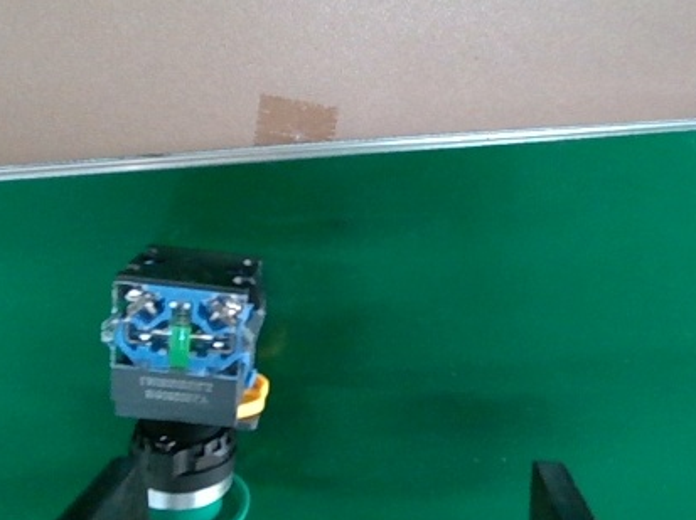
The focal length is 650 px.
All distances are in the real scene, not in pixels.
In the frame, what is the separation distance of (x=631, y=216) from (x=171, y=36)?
0.170m

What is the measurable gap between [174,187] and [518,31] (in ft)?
0.446

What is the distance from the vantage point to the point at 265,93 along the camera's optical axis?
0.242 metres

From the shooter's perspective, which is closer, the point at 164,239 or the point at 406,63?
the point at 164,239

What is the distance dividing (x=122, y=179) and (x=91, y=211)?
13 mm

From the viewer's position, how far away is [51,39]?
0.789ft

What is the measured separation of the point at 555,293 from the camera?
185 millimetres

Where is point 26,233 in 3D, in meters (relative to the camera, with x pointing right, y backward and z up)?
(-0.089, -0.186, 0.008)

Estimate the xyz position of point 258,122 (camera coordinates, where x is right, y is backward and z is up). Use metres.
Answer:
(-0.033, -0.246, 0.052)

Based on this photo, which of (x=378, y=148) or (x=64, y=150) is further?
(x=64, y=150)

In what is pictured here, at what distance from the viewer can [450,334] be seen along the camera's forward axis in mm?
190

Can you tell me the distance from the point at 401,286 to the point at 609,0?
13.4 centimetres

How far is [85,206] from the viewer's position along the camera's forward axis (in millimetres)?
183

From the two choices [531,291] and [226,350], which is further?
[531,291]

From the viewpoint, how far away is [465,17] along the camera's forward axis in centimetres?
23.1

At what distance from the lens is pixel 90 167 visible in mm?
186

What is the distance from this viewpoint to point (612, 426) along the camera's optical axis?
197 millimetres
